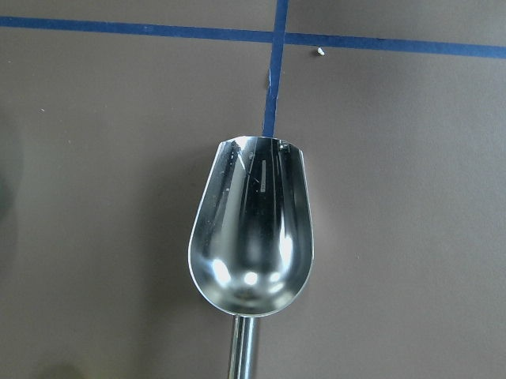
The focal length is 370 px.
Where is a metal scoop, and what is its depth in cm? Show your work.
Location: (251, 237)
Edge pixels: (189, 257), (312, 257)
Apparent span = 312 - 189 = 123 px
True span ≈ 9.7 cm
Distance = focal length × true span / apparent span = 370 × 9.7 / 123 = 29.2 cm
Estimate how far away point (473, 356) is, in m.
0.303
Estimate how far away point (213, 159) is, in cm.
32.7
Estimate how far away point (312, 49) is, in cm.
31.9
